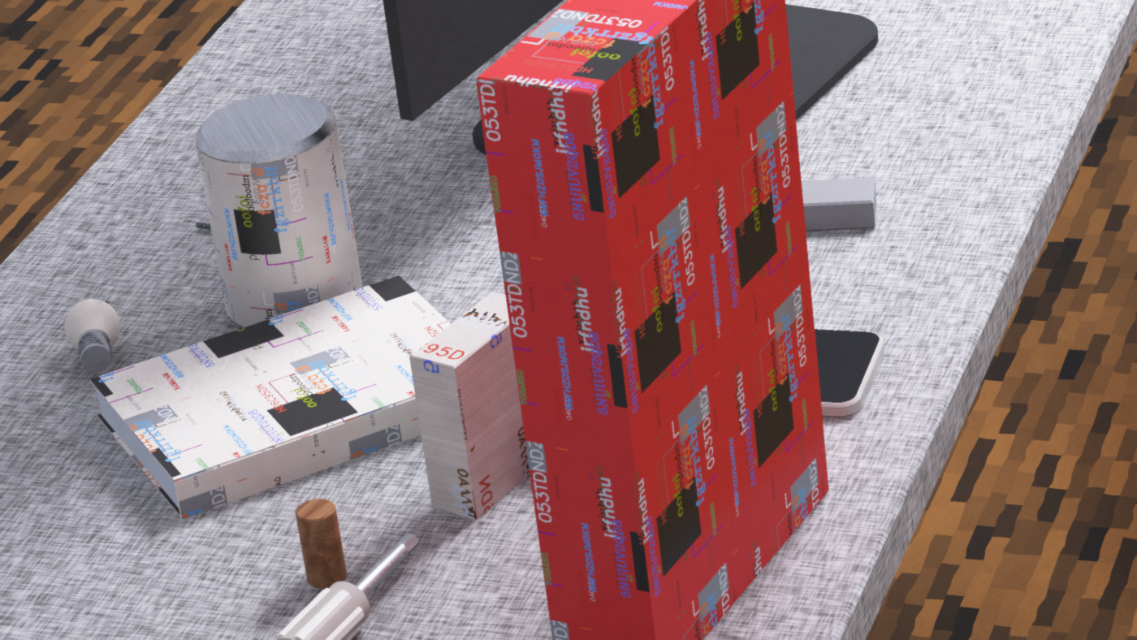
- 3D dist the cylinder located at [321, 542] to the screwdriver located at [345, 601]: 0.05 m
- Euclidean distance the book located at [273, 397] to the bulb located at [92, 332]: 0.13 m
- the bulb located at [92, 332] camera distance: 1.90 m
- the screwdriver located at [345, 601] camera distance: 1.65 m
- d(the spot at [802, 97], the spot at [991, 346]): 0.26 m
